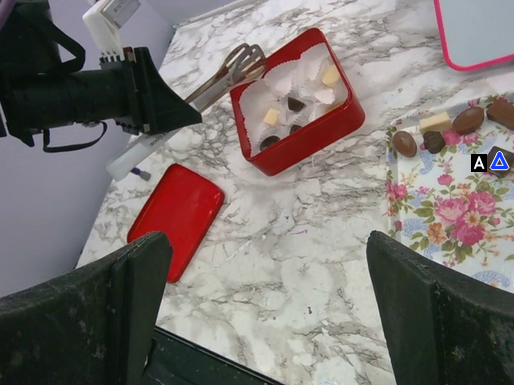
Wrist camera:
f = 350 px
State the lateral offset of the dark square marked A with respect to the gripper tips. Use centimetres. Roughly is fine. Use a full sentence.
Measured sideways from the fingers, the position of the dark square marked A is 24 cm right.
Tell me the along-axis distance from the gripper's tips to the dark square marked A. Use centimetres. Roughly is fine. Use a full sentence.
Ignoring sideways offset, the dark square marked A is ahead of the fingertips along the tool axis by 18 cm.
